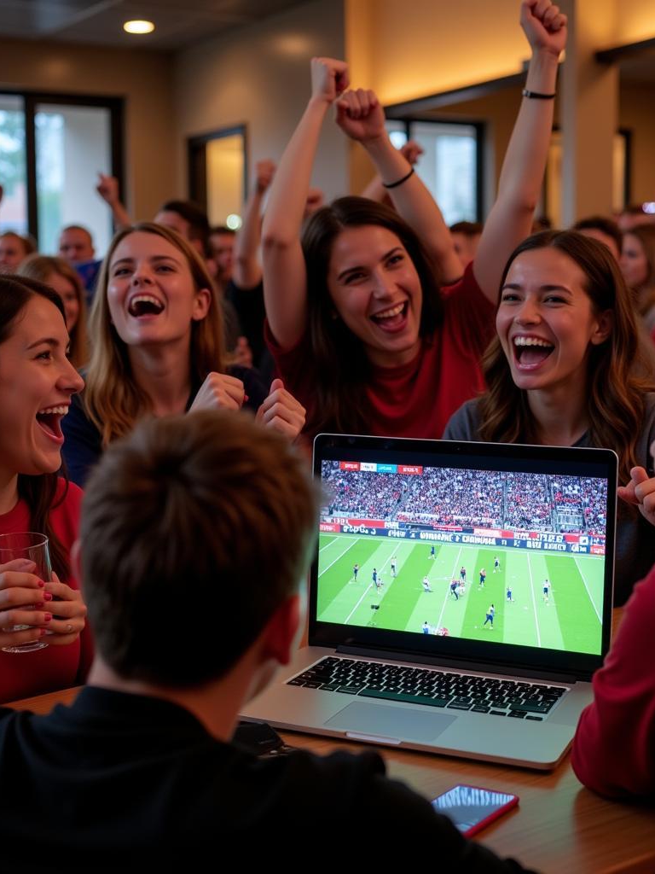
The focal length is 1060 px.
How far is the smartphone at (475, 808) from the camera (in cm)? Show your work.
Edge pixels: (460, 831), (514, 794)
Actual span across the view ≈ 7.7 cm
Span in pixels = √((514 - 460)² + (831 - 794)²) = 65 px
Depth = focal length × actual span / span in pixels = 1060 × 7.7 / 65 = 125.6 cm
